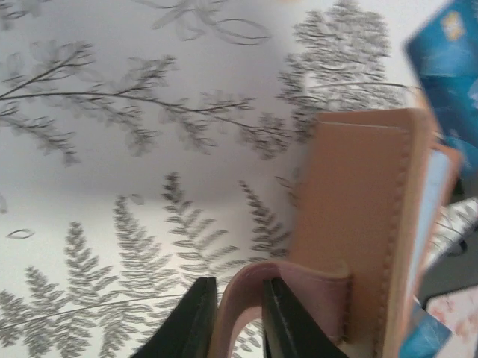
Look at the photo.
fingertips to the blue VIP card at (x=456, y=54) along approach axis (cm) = 9.1
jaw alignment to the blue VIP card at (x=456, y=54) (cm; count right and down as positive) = +10.1, -6.1
